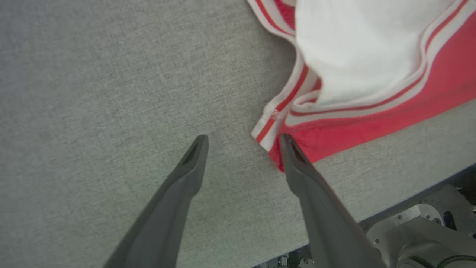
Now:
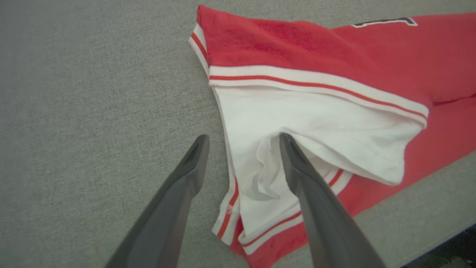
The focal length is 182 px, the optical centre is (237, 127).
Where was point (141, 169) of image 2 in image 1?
[168, 96]
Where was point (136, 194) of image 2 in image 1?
[166, 125]
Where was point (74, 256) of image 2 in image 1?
[105, 195]
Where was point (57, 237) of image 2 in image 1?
[80, 178]
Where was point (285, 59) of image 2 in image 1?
out of view
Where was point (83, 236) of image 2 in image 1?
[112, 175]
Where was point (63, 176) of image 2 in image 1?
[71, 110]
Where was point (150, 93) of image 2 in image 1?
out of view
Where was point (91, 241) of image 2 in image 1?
[122, 179]
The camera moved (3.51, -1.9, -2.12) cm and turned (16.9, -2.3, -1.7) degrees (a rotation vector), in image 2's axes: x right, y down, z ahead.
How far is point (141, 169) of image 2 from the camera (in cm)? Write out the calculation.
Match in image 1: (168, 96)
Lens distortion: small
Corrected for the turn = (168, 96) rotated by (-16.9, 2.3, 1.7) degrees = (177, 148)
Shift in x = 177 - 141 = 36 px
Pixels from centre = 177 - 237 = -60 px
Depth = (focal length * move right - pixels from centre * move ahead) / shift = (182 * 3.51 - (-60) * (-2.12)) / 36 = (638.82 - 127.2) / 36 = 511.62 / 36 = 14.2 cm
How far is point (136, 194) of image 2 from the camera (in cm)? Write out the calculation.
Match in image 1: (166, 125)
Lens distortion: small
Corrected for the turn = (166, 125) rotated by (-16.9, 2.3, 1.7) degrees = (171, 178)
Shift in x = 171 - 136 = 35 px
Pixels from centre = 171 - 237 = -66 px
Depth = (focal length * move right - pixels from centre * move ahead) / shift = (182 * 3.51 - (-66) * (-2.12)) / 35 = (638.82 - 139.92) / 35 = 498.9 / 35 = 14.3 cm
